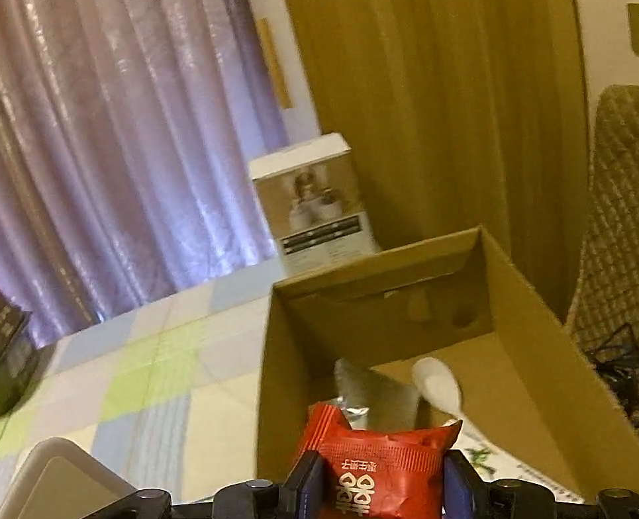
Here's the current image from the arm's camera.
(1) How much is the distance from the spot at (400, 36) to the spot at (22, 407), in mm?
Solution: 836 millimeters
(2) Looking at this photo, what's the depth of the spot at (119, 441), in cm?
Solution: 54.7 centimeters
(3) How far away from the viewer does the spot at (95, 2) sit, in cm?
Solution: 132.3 centimeters
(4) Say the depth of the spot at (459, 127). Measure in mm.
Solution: 813 millimeters
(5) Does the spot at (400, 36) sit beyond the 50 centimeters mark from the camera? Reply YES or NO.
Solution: YES
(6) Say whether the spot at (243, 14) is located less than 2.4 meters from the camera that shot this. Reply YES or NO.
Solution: YES
